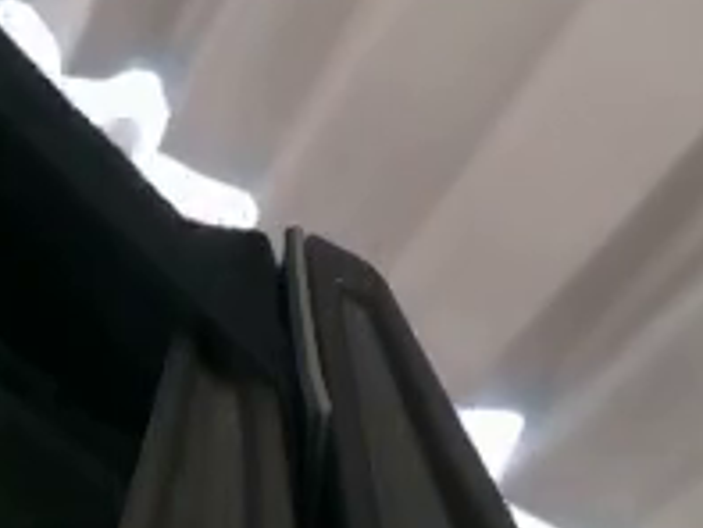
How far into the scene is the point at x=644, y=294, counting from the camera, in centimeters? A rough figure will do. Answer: 119 cm
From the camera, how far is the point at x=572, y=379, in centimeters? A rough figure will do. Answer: 128 cm
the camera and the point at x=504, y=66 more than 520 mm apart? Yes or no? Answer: yes
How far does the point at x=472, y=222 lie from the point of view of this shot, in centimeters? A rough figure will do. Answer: 126 cm
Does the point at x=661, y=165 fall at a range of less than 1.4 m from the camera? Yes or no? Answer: yes
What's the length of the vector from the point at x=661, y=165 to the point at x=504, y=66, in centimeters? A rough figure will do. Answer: 19 cm
